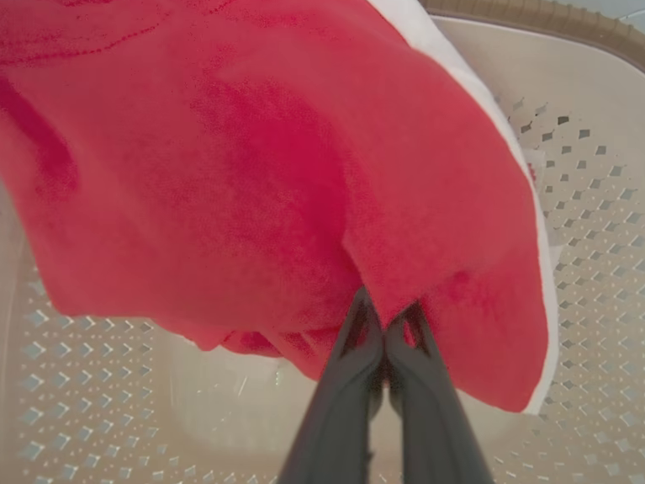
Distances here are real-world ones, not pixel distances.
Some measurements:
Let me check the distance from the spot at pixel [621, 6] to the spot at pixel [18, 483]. 13.2 in
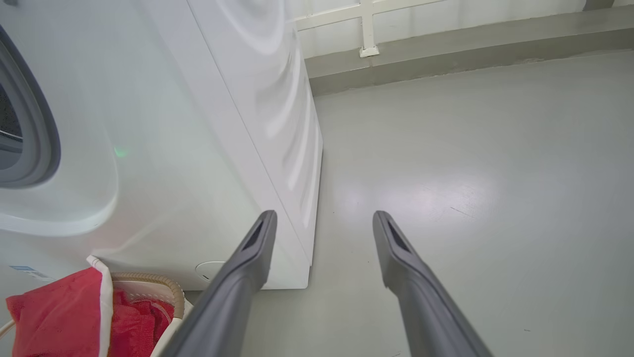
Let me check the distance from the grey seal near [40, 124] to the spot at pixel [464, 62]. 42.4 in
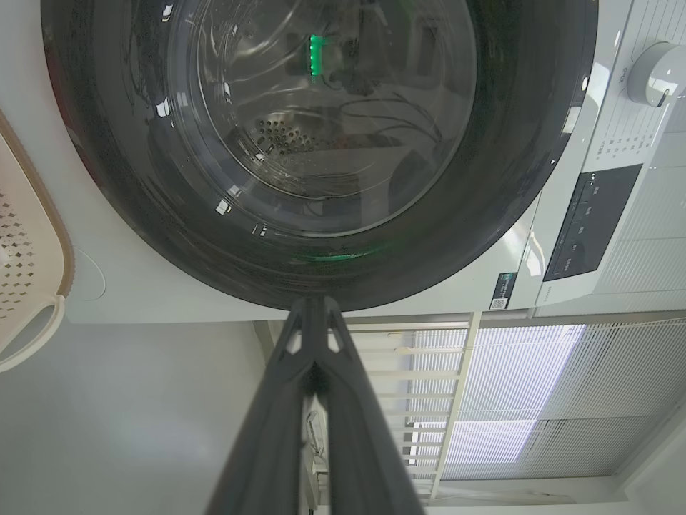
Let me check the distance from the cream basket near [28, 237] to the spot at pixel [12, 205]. 1.6 in
